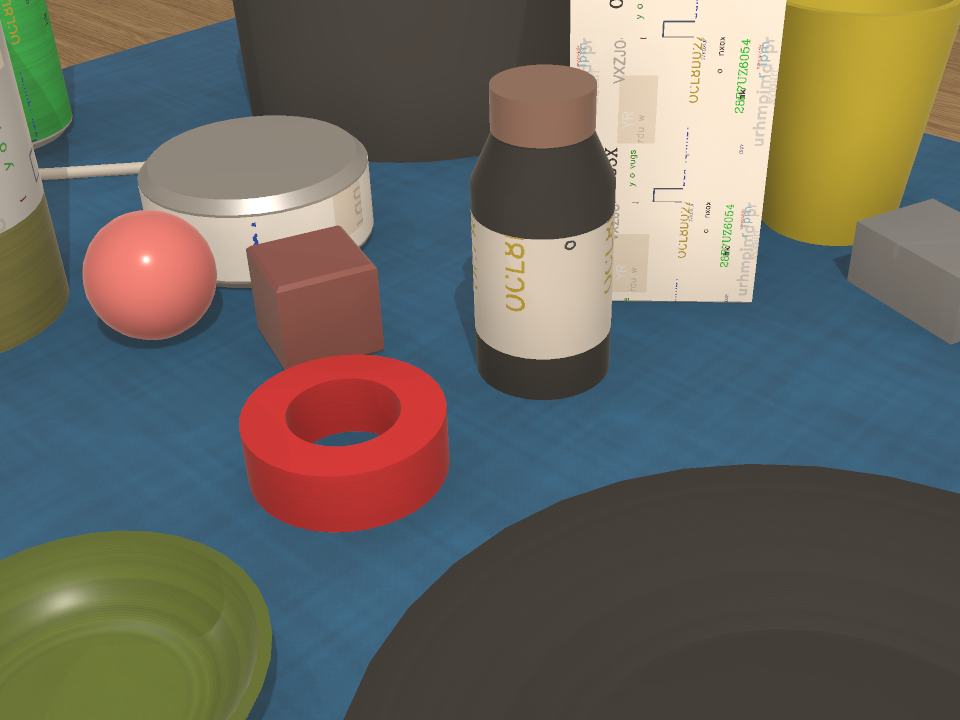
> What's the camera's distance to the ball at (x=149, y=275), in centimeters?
approx. 36.5 cm
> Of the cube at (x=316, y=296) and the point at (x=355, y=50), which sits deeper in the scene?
the point at (x=355, y=50)
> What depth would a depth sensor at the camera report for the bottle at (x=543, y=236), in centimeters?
approx. 32.6 cm
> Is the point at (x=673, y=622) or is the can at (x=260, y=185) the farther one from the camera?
the can at (x=260, y=185)
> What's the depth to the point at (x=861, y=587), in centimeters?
approx. 27.4 cm
